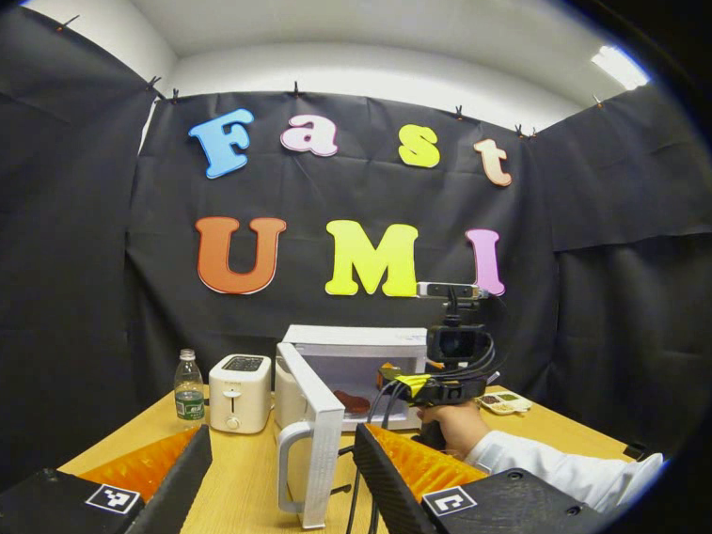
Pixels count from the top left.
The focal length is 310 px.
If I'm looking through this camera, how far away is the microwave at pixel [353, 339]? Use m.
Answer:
Looks like 0.610 metres.
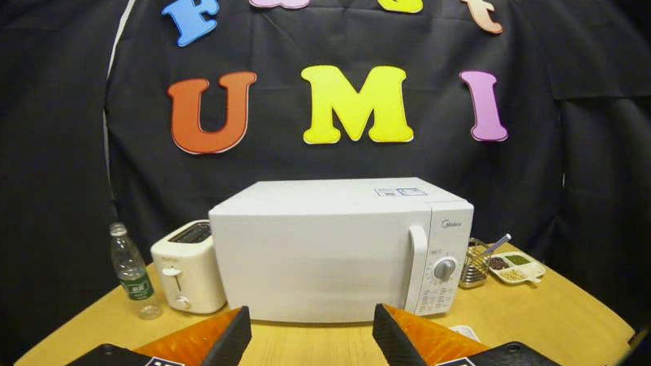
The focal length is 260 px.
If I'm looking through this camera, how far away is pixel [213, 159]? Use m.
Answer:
Looks like 0.739 metres.
